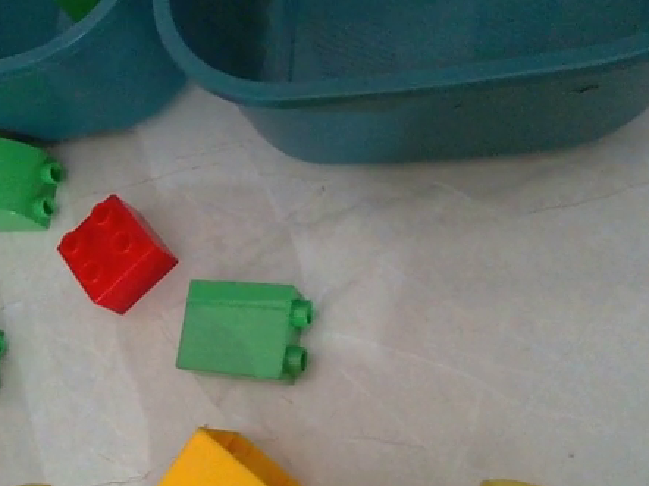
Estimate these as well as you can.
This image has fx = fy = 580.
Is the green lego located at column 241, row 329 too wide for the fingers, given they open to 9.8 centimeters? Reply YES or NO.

NO

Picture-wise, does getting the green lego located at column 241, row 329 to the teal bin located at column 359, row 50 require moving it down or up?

Up

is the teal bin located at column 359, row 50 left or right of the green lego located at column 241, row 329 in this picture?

Right

